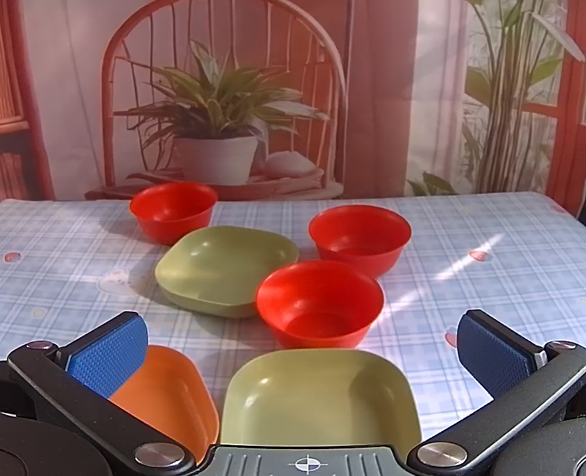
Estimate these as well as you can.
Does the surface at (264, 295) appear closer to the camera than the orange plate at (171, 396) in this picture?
No
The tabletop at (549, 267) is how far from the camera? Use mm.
Somewhere near 541 millimeters.
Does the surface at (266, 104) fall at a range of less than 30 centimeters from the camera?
No
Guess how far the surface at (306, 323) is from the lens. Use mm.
479 millimeters, roughly.
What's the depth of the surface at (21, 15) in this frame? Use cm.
Approximately 65.2 centimeters.
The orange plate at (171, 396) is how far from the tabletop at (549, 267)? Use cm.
Close to 46.1 centimeters.
